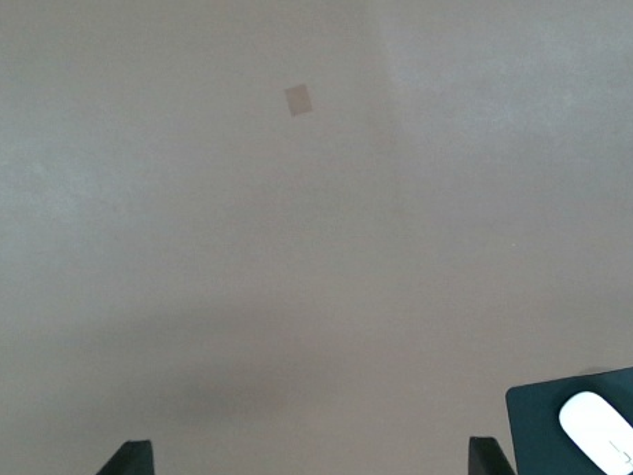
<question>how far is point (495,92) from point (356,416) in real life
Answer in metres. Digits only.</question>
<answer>0.393</answer>
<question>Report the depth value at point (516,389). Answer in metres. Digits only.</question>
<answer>0.589</answer>
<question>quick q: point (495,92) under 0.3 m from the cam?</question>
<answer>no</answer>
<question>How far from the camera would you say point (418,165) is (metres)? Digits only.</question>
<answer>0.577</answer>
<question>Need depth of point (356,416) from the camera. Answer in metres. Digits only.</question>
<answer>0.607</answer>
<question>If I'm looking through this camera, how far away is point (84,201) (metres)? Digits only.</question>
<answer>0.607</answer>
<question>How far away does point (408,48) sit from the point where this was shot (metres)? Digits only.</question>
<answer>0.567</answer>
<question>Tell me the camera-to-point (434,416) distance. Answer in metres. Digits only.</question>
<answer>0.600</answer>
